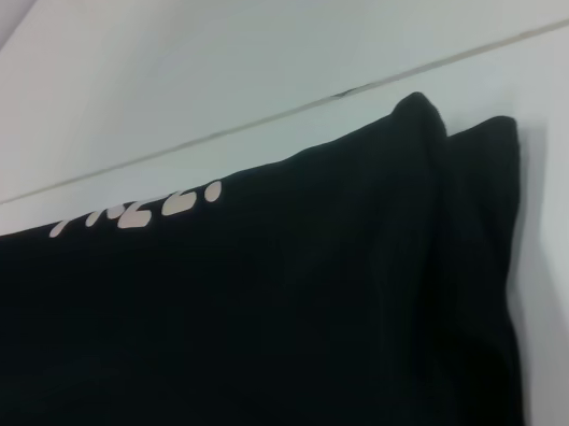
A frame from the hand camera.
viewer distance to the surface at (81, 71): 77.0 centimetres
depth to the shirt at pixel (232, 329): 33.5 centimetres
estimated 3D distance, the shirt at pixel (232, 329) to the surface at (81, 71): 53.2 centimetres
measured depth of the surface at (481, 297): 27.0 centimetres
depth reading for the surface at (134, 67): 68.1 centimetres
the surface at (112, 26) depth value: 81.0 centimetres
